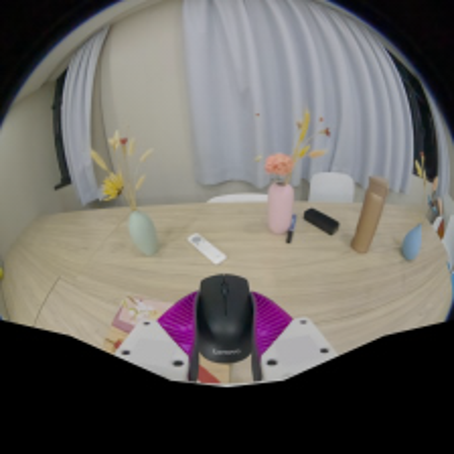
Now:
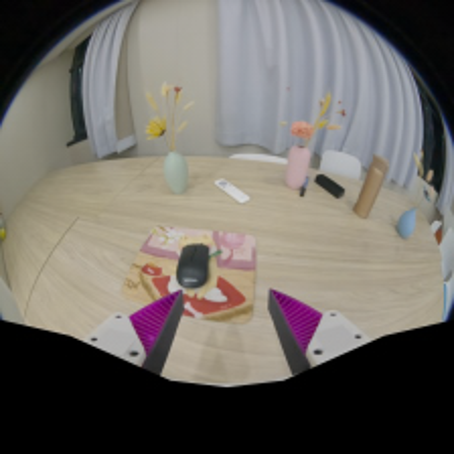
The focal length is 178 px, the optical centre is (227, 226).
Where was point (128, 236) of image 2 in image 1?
[101, 306]
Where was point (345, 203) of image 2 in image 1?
[341, 239]
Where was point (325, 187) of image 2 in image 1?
[315, 224]
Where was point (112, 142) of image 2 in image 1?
[93, 189]
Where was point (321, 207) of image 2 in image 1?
[312, 253]
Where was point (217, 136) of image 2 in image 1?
[197, 176]
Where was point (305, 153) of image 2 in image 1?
[286, 190]
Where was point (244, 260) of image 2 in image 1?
hidden
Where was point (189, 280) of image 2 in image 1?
hidden
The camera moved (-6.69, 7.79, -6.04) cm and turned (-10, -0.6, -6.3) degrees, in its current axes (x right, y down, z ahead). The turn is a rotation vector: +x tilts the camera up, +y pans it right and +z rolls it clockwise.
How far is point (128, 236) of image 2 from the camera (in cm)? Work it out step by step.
Match in image 1: (101, 306)
Lens distortion: too large to triangulate
Depth ≈ 40.2 cm
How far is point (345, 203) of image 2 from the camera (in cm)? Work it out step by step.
Match in image 1: (341, 239)
Lens distortion: too large to triangulate
Depth ≈ 52.0 cm
